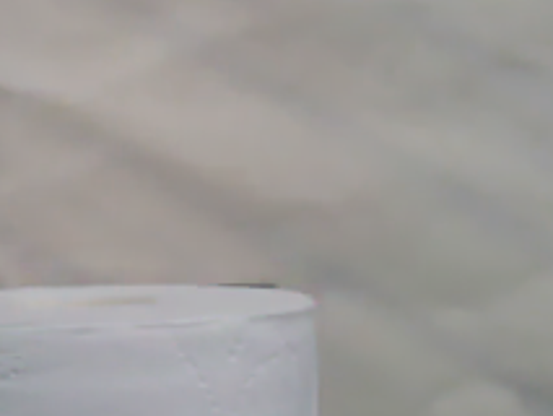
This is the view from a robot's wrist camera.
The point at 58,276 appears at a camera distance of 34.3 centimeters.
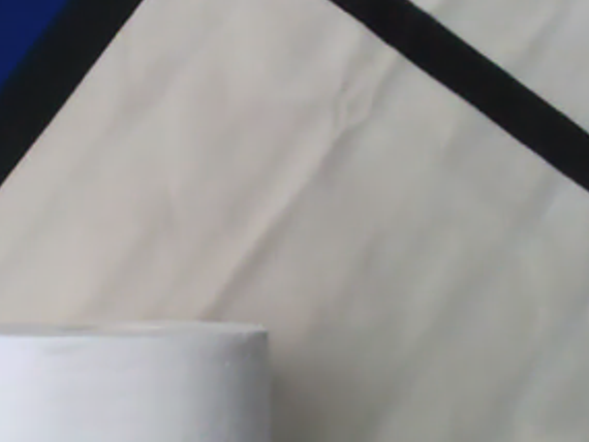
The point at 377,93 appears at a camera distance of 40.7 centimeters.
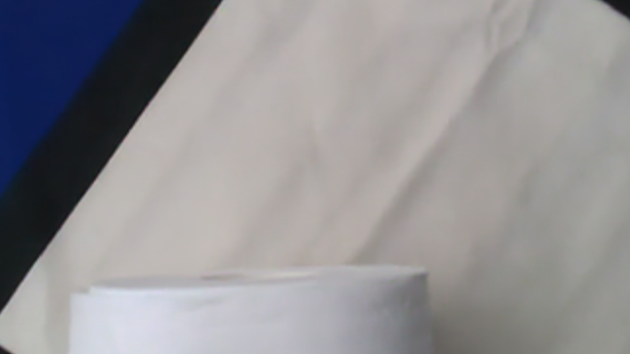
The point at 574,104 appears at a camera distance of 35.4 centimeters.
